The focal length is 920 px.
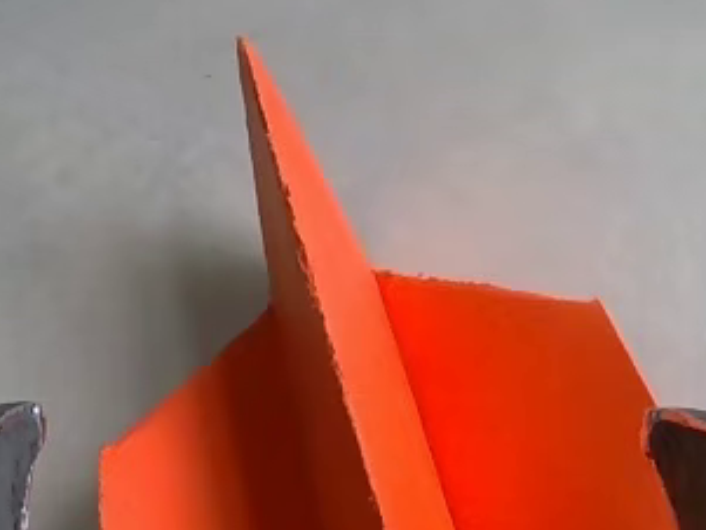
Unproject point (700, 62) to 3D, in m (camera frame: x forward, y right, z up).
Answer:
(0.203, 0.073, 0.043)

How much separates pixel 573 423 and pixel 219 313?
0.255ft

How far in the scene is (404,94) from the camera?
0.215 metres

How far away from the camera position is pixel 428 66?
21.9cm

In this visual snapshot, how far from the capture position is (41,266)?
20.1 centimetres

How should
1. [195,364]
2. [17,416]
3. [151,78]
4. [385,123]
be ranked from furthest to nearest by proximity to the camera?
[151,78] → [385,123] → [195,364] → [17,416]

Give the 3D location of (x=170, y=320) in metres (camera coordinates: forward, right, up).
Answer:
(0.184, -0.037, -0.011)

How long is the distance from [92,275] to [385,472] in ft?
0.340

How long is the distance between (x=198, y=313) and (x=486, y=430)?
0.070 m

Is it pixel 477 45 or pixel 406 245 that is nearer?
pixel 406 245

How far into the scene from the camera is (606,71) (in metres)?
0.207

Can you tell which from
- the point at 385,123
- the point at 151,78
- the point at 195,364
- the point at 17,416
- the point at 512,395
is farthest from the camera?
the point at 151,78

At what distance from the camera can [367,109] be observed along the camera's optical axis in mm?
214

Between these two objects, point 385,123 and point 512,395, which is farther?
point 385,123

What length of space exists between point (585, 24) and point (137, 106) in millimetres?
109

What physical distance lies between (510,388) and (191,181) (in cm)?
9.9

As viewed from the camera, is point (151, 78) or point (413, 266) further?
point (151, 78)

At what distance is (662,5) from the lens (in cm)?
21.7

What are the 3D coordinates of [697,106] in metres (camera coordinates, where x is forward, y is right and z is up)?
(0.195, 0.070, 0.032)

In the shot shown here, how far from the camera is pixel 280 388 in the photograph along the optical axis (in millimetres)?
160

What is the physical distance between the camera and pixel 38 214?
0.697ft

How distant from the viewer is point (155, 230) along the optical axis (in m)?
0.202

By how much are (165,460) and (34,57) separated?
15.3 cm
